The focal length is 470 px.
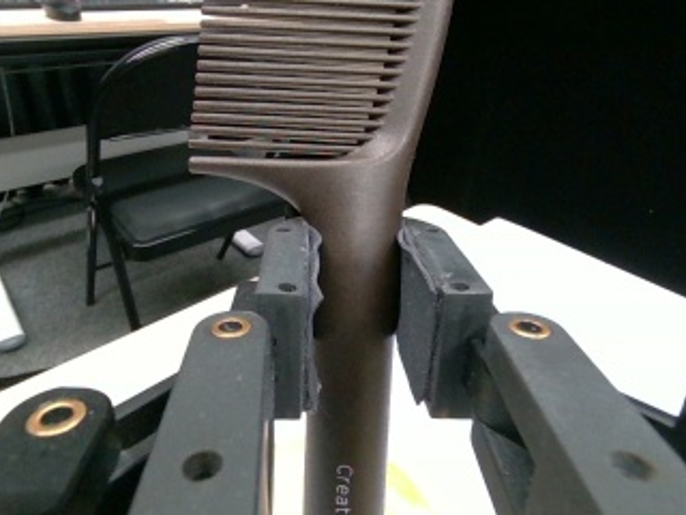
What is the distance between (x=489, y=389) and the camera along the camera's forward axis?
75 millimetres

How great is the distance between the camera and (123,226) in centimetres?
89.6

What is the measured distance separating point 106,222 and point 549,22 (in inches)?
41.12

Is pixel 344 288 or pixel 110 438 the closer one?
pixel 110 438

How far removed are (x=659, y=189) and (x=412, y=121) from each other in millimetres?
1068

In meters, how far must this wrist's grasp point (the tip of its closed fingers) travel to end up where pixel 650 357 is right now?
0.368

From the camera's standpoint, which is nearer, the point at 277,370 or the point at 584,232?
the point at 277,370

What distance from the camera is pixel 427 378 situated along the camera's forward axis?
3.36 inches

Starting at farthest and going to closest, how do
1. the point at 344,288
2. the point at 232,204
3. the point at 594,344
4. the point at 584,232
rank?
1. the point at 584,232
2. the point at 232,204
3. the point at 594,344
4. the point at 344,288

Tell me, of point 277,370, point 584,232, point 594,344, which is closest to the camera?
point 277,370

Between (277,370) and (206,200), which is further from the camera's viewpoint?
(206,200)

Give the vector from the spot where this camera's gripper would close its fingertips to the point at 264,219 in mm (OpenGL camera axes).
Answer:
(-186, 88, -954)

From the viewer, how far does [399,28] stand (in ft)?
0.309

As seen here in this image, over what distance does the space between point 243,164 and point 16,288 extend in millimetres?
1574

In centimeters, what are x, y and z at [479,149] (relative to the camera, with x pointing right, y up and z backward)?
(36.5, 29.2, -127.1)

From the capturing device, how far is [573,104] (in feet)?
3.433

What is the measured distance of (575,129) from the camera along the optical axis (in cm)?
105.7

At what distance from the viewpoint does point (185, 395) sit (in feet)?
0.193

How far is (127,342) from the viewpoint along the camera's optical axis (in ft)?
1.191

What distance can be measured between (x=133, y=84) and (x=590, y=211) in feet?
3.206

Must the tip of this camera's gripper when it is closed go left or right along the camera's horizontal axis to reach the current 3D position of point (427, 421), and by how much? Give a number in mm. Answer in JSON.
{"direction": "right", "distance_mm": 50}

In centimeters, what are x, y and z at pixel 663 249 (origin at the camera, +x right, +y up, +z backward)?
(65.8, 1.5, -98.2)

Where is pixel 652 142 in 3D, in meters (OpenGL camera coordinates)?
(0.615, 0.228, -0.948)

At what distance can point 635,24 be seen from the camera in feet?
3.020

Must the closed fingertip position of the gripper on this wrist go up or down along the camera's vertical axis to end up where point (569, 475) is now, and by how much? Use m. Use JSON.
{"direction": "down", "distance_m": 0.022}

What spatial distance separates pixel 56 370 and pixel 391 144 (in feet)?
1.115

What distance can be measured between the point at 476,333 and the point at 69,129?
1603 millimetres
